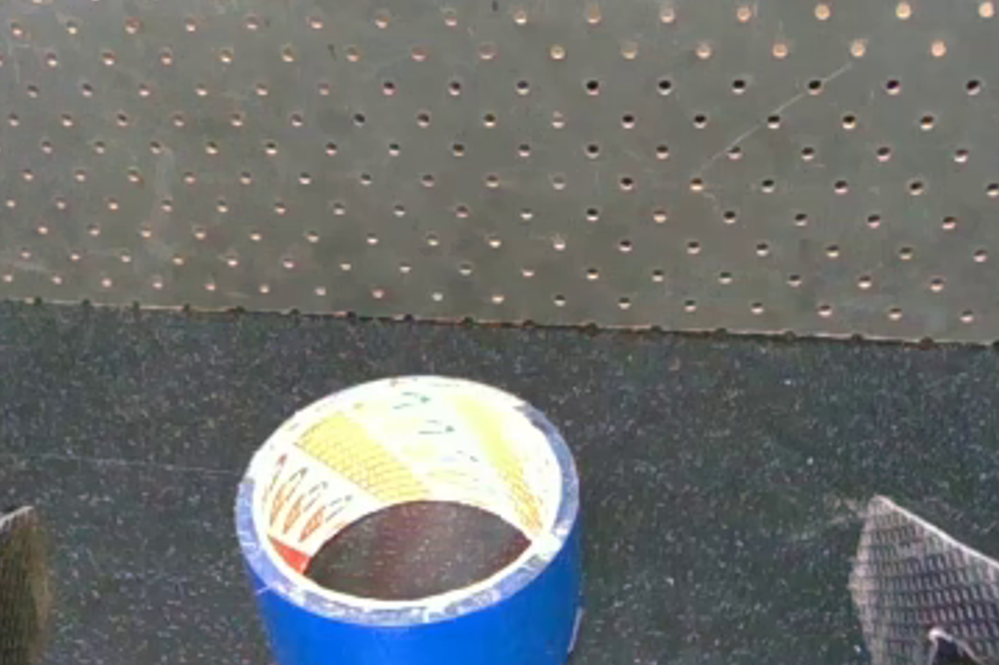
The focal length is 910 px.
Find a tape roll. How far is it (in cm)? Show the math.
Pixel: (396, 658)
Edges: (243, 555), (580, 548)
Size in the image = √((580 - 243)² + (555 - 548)²) = 337 px
Physical size ≈ 8.5 cm
Depth = focal length · physical size / size in the image = 910 · 8.5 / 337 = 23.0 cm
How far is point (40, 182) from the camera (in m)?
0.399
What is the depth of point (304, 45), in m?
0.348
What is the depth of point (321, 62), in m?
0.349
